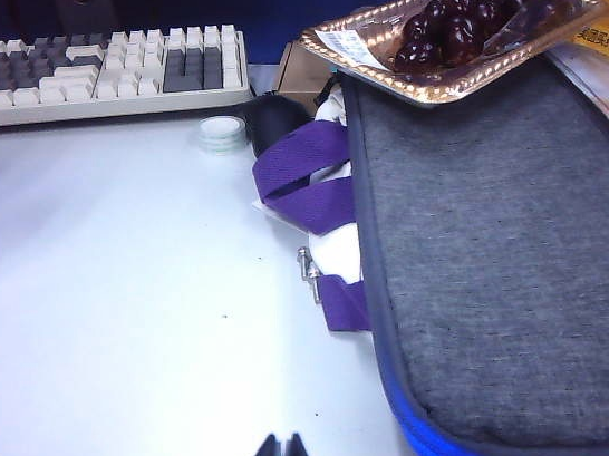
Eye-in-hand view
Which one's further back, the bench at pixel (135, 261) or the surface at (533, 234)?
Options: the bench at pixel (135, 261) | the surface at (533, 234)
the bench at pixel (135, 261)
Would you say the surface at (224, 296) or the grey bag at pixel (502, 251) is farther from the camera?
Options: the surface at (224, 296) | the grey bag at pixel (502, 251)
the surface at (224, 296)
